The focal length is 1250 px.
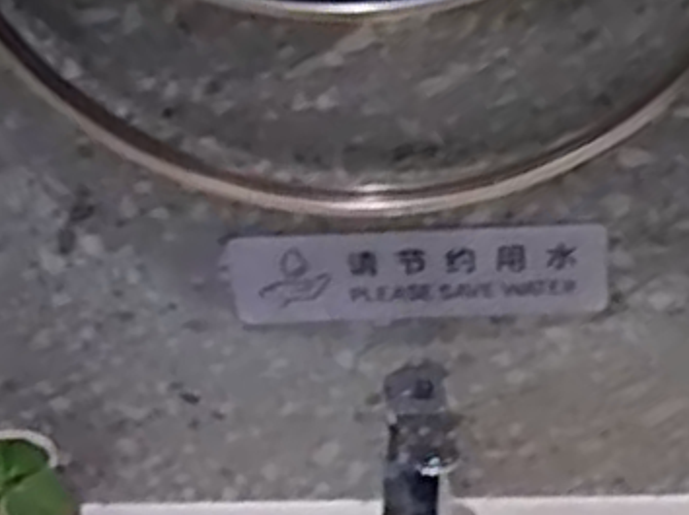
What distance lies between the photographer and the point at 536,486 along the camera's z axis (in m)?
1.05

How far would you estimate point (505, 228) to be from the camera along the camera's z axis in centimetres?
93.0

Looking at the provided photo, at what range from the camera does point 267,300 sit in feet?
3.24

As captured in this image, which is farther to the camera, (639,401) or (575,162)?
(639,401)

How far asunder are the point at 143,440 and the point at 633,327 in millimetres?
422

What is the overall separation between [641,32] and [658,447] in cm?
36.2

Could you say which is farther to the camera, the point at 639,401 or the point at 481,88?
the point at 639,401

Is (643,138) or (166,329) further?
(166,329)

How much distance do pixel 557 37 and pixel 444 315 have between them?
0.793ft

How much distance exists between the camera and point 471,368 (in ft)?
3.28

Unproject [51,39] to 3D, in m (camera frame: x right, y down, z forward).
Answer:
(-0.209, -0.156, 0.898)

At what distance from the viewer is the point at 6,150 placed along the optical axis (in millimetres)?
942

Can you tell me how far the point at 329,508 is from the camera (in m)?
1.07

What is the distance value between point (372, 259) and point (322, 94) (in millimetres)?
141

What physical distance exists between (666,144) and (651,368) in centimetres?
19.7

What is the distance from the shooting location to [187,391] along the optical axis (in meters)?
1.04

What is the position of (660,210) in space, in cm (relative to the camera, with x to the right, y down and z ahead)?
(23.4, -3.5, 91.5)

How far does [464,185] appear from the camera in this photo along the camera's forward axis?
2.980 feet

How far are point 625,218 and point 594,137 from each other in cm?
8.5

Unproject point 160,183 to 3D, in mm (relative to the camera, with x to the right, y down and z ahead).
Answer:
(-137, -55, 931)

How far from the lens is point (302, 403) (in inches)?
40.95
